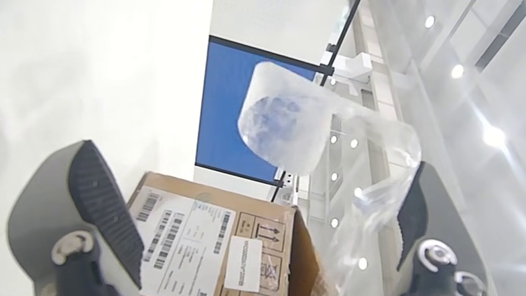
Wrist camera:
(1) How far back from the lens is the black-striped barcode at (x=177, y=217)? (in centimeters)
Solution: approx. 29.7 centimeters
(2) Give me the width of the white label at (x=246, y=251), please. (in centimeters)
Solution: approx. 2.9 centimeters
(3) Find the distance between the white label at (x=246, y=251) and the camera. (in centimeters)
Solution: approx. 28.9 centimeters
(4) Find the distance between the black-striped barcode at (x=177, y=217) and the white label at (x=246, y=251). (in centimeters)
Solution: approx. 7.1 centimeters
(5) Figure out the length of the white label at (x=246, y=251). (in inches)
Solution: approx. 1.8 inches
